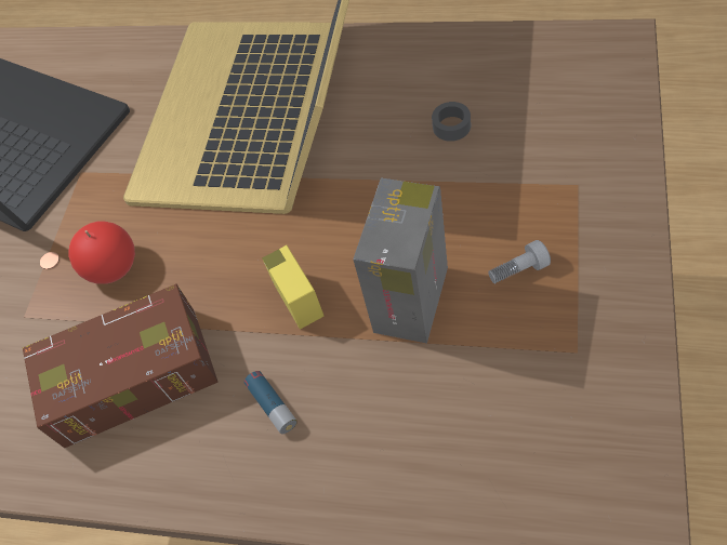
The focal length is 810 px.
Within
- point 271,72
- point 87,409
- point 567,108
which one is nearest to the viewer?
point 87,409

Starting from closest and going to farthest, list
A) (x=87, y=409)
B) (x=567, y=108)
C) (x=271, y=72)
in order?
(x=87, y=409) < (x=567, y=108) < (x=271, y=72)

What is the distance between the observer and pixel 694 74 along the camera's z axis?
2.104 m

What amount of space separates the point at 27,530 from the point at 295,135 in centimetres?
117.7

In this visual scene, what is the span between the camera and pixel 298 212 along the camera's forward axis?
962mm

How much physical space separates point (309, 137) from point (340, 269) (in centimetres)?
16.0

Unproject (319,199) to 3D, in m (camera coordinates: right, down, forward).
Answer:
(-0.053, -0.088, 0.968)

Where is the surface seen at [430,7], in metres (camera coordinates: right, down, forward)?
(0.196, -0.781, 2.373)

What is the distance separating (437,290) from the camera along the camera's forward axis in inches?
33.63

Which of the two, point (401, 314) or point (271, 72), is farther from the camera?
point (271, 72)

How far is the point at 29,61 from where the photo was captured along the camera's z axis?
1.174m

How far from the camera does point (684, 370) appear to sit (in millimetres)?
1691

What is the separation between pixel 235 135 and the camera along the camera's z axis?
1023 mm

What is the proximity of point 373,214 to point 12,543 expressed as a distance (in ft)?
4.425

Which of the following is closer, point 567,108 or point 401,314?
point 401,314

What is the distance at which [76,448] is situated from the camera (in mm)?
842

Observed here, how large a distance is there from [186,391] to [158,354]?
2.29 inches

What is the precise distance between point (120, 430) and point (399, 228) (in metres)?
0.368

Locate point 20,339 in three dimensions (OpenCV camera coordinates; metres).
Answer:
(-0.393, 0.076, 0.923)

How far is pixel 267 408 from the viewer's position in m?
0.815

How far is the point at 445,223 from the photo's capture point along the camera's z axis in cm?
92.5

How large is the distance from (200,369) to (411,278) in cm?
24.5
